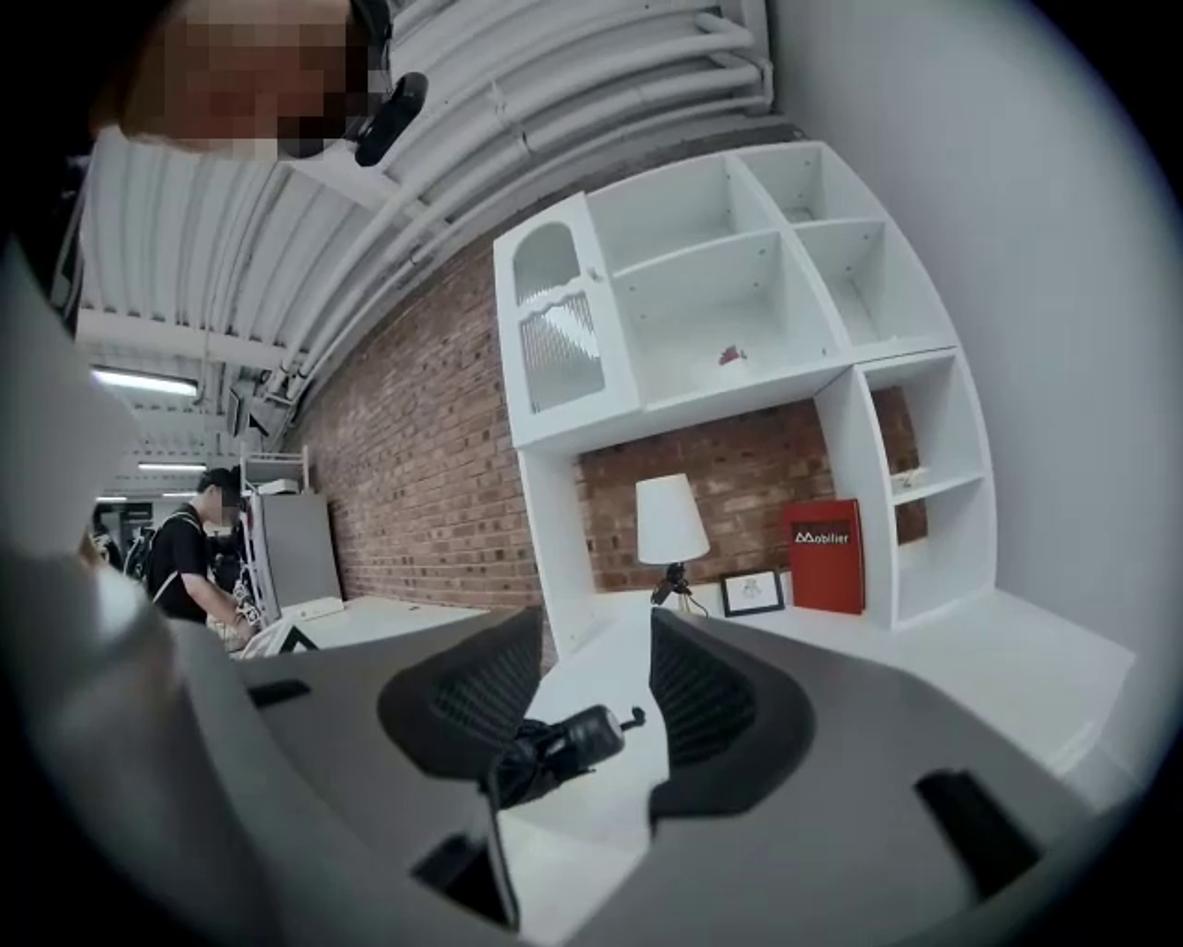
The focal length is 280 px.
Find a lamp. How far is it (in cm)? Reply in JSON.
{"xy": [671, 537], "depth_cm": 54.8}
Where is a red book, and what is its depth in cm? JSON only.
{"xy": [823, 531], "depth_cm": 51.6}
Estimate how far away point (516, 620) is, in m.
0.088
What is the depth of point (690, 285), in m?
0.606
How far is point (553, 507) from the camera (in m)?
0.701
